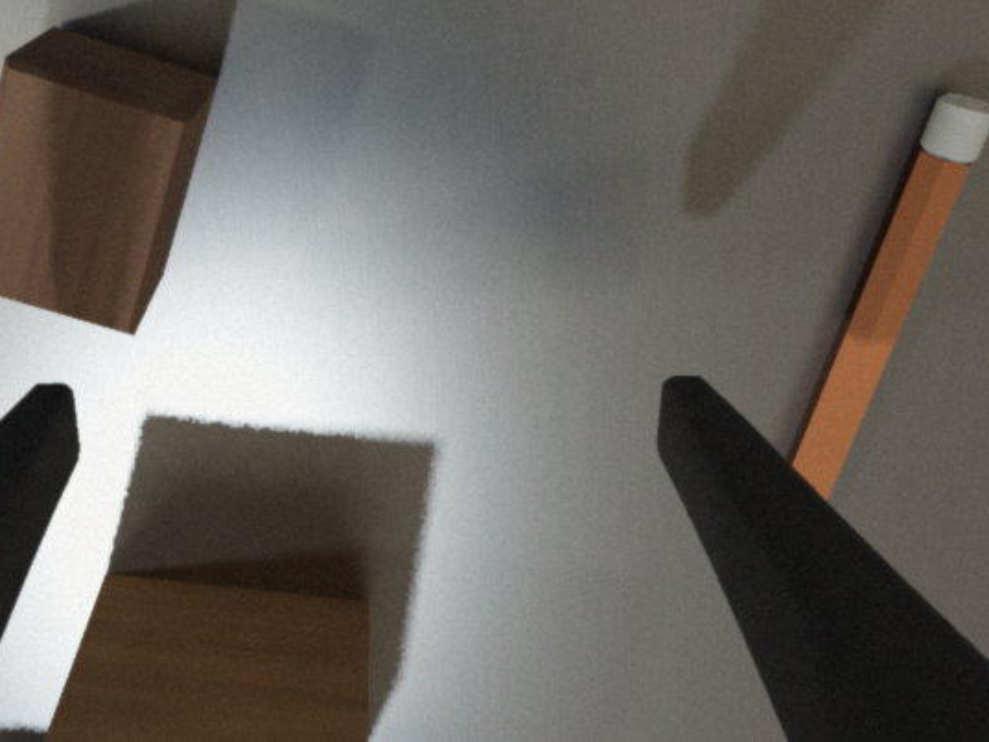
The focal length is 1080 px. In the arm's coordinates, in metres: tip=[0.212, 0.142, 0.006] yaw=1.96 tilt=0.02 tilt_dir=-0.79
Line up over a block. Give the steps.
Block: at (85, 177)
Going straight down, the gripper lands at: (369, 318)
Offset right in the image ≈ -0.036 m
Offset up in the image ≈ 0.032 m
Image right, in the arm's axes = (cos(yaw), sin(yaw)) = (cos(1.96), sin(1.96)) = (-0.379, 0.925)
Image up, in the arm's axes = (-sin(yaw), cos(yaw)) = (-0.925, -0.379)
Move = offset right × image right + offset up × image up = -0.036 × (-0.379, 0.925) + 0.032 × (-0.925, -0.379) = (-0.016, -0.045) m
Target = tip + move = (0.212, 0.142) + (-0.016, -0.045) = (0.196, 0.097) m
Length of the move = √((-0.016)² + (-0.045)²) = 0.048 m
Lined up before the move (within 0.02 m)? 0.048 ≥ 0.02, so no
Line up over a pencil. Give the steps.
Pencil: at (894, 282)
Going straight down, the gripper lands at: (369, 318)
Offset right in the image ≈ 0.078 m
Offset up in the image ≈ 0.009 m
Image right, in the arm's axes = (cos(yaw), sin(yaw)) = (cos(1.96), sin(1.96)) = (-0.379, 0.925)
Image up, in the arm's axes = (-sin(yaw), cos(yaw)) = (-0.925, -0.379)
Move = offset right × image right + offset up × image up = 0.078 × (-0.379, 0.925) + 0.009 × (-0.925, -0.379) = (-0.038, 0.069) m
Target = tip + move = (0.212, 0.142) + (-0.038, 0.069) = (0.174, 0.211) m
Length of the move = √((-0.038)² + 0.069²) = 0.079 m
Lined up before the move (within 0.02 m)? 0.079 ≥ 0.02, so no
